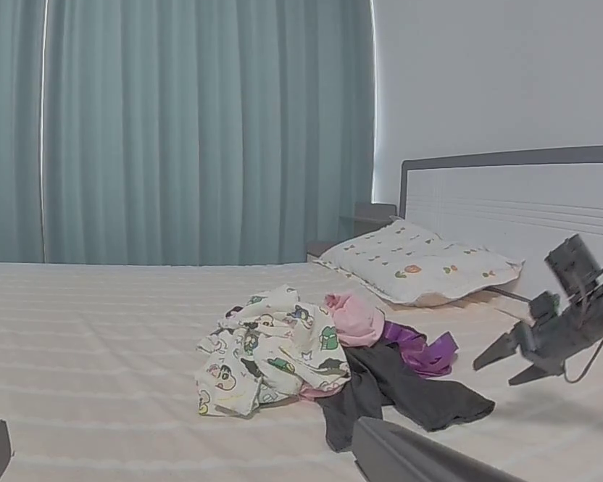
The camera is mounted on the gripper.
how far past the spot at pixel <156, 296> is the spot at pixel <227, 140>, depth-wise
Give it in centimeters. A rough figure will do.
77
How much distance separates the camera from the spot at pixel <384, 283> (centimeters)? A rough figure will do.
116
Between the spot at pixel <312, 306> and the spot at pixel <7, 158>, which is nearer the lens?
spot at pixel <312, 306>
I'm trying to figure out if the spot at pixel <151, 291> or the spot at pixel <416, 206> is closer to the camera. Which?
spot at pixel <151, 291>
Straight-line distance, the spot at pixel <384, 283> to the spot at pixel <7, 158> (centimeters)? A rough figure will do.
174
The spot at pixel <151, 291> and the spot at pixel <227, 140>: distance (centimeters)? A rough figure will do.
98
